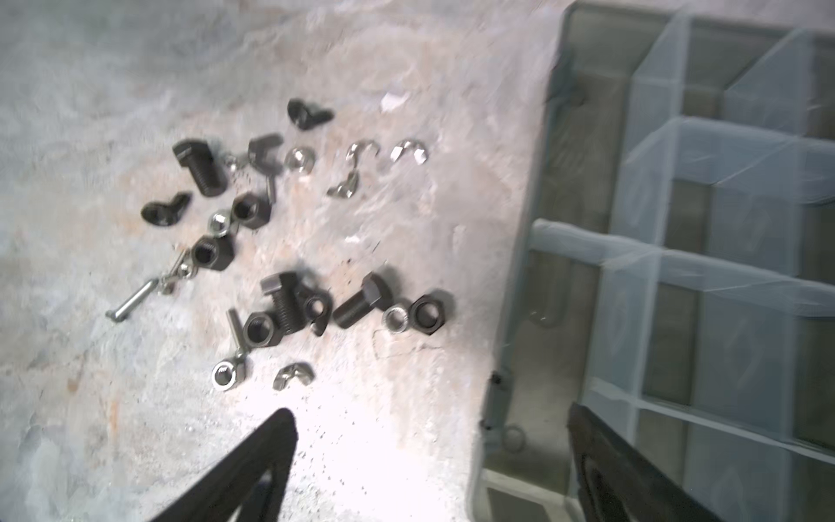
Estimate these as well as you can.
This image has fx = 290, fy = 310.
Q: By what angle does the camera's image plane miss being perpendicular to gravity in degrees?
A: ~12 degrees
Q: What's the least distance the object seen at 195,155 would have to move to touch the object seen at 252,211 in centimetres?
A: ~1.8 cm
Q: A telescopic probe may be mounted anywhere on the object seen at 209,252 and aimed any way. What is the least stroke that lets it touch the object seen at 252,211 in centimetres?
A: ~1.5 cm
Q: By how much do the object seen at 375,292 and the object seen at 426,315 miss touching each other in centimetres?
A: ~1.5 cm
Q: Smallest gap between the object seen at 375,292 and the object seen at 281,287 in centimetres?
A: ~2.2 cm
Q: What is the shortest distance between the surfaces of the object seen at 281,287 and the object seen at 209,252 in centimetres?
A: ~3.9 cm
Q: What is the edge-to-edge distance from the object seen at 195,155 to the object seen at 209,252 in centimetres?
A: ~3.2 cm
